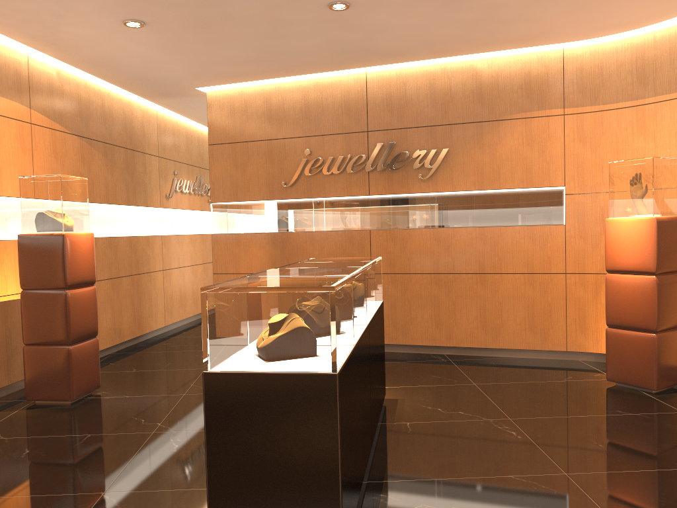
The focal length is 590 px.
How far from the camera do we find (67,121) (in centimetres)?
642

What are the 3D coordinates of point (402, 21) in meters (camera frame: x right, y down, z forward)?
(0.58, -2.09, 5.26)

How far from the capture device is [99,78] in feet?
22.6

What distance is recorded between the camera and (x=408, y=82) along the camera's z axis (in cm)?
666

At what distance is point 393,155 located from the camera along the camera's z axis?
6.76 m

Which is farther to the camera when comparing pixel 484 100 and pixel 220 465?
pixel 484 100

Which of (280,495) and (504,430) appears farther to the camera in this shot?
(504,430)

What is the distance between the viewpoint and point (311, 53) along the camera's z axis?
20.2 feet

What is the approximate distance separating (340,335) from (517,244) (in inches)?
167

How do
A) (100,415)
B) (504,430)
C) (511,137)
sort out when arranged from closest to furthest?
(504,430) < (100,415) < (511,137)

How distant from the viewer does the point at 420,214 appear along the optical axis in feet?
22.0

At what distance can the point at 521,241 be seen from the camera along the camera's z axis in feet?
20.8

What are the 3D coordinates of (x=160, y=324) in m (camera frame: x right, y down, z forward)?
(-2.59, 1.03, 8.54)

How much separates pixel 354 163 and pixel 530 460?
13.6 feet

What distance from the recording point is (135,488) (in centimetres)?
339

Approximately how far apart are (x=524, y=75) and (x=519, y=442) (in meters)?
3.99

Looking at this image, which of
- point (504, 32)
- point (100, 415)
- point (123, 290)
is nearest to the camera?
point (100, 415)

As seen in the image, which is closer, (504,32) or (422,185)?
(504,32)

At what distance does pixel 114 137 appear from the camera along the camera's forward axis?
24.2 ft

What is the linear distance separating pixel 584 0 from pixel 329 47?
2.40 meters

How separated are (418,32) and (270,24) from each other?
1408 millimetres

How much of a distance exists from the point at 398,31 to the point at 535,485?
4.10 m

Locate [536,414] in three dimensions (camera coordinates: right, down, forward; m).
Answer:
(1.52, 1.23, 4.51)
